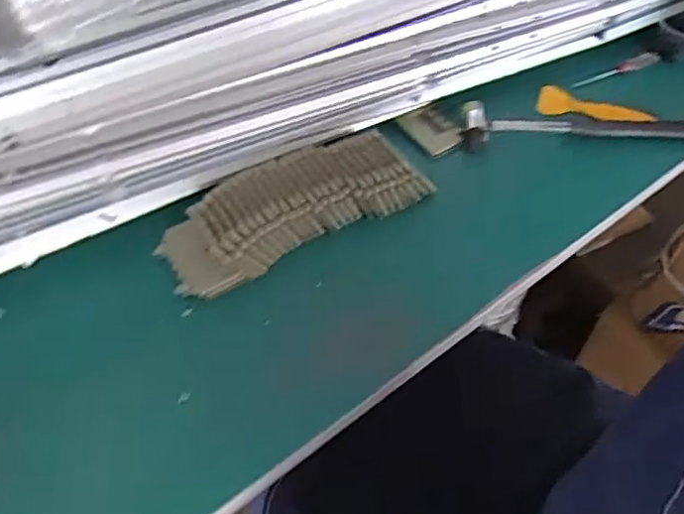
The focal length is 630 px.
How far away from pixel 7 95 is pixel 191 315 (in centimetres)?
25.7

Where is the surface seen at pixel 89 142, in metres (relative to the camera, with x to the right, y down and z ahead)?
(-0.229, -0.104, 0.561)

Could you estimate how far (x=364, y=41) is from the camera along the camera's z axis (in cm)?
63.2

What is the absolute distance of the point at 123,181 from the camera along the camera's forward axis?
1.845 ft

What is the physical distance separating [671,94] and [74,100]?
629mm

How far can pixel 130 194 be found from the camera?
1.914 feet

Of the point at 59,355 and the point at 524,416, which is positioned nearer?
the point at 59,355

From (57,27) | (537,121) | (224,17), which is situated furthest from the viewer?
(537,121)

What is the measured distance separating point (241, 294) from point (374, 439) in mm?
200

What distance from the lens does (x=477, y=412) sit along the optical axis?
0.636 meters

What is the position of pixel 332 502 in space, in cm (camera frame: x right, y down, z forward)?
(-0.9, 22.9, 59.7)

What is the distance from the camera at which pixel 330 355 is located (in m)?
0.604

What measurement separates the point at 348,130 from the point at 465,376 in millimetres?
283

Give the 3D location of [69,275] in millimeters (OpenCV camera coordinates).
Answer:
(-253, 17, 580)

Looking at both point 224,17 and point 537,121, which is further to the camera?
point 537,121

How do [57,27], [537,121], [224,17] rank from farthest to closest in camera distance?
[537,121], [224,17], [57,27]

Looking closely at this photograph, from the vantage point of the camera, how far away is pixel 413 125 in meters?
0.680

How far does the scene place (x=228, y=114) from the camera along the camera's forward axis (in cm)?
58.4

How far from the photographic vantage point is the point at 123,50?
0.584 m

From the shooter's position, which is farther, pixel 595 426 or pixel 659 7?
pixel 659 7

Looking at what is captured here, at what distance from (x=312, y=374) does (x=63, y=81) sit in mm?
357

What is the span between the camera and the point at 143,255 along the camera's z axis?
59.3cm

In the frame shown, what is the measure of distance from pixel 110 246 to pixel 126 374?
0.413 feet
